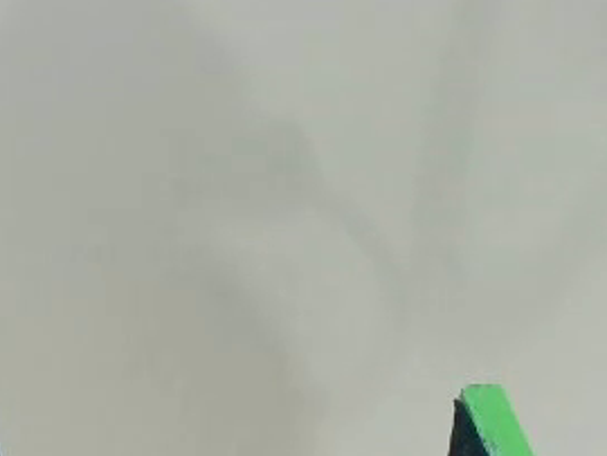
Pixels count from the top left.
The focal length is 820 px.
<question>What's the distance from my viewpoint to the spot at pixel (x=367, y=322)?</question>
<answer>32.1 centimetres</answer>
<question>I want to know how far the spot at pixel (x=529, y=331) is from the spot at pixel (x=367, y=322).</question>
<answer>6.7 centimetres</answer>
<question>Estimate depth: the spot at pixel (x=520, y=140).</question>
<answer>32.2 centimetres</answer>
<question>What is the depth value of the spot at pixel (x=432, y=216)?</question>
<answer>32.1 centimetres</answer>
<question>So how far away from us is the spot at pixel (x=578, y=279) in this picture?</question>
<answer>32.4 centimetres</answer>
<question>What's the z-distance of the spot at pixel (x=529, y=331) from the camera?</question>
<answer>32.4 centimetres</answer>
